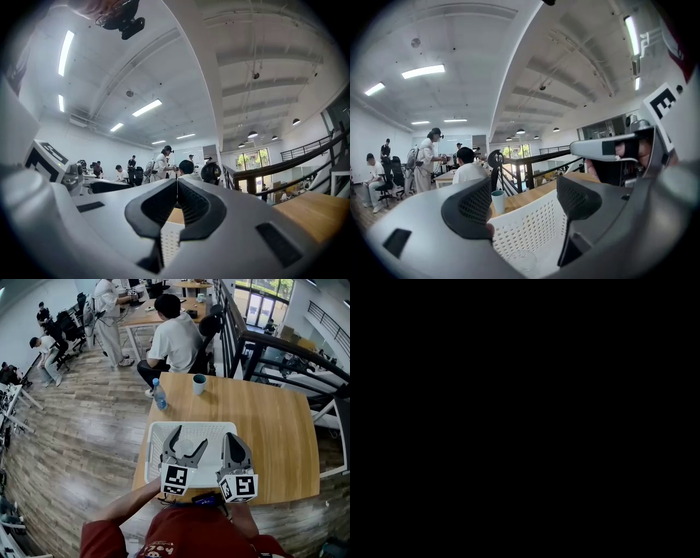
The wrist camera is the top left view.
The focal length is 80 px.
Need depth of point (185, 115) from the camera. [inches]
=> ~167.4 in
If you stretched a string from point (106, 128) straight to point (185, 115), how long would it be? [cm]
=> ~527.7 cm
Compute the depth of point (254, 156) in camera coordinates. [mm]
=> ~4844 mm
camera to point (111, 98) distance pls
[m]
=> ~2.666 m
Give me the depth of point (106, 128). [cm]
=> ~461.3 cm
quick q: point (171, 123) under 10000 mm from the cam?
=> yes
